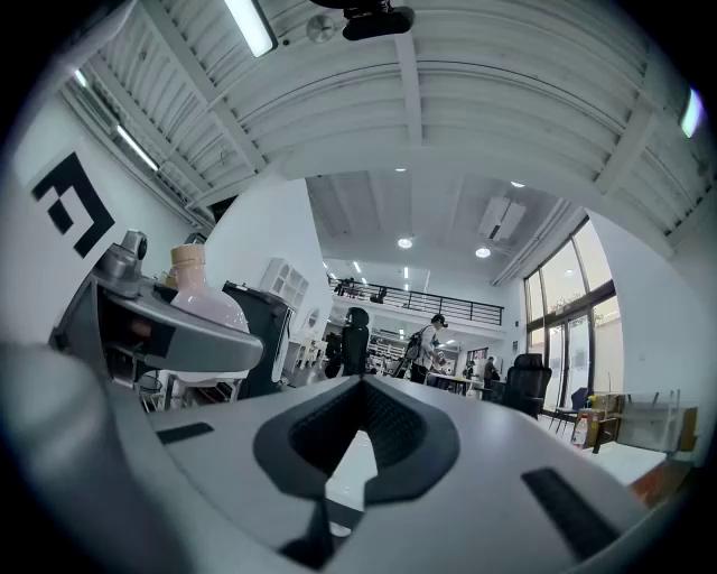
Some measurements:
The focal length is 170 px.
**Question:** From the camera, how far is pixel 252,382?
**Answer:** Around 122.6 cm

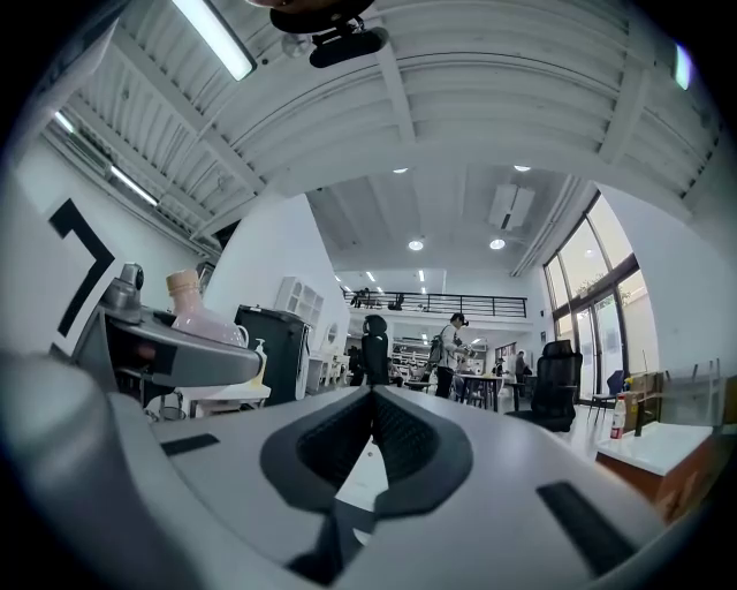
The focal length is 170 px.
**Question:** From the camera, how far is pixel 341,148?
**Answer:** Around 132.3 cm

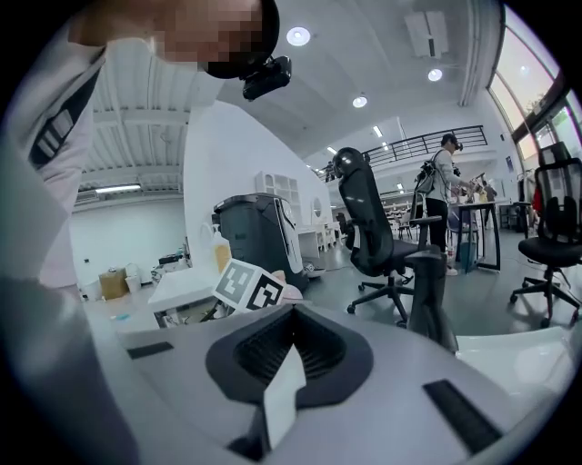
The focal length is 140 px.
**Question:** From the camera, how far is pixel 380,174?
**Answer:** Around 444.9 cm

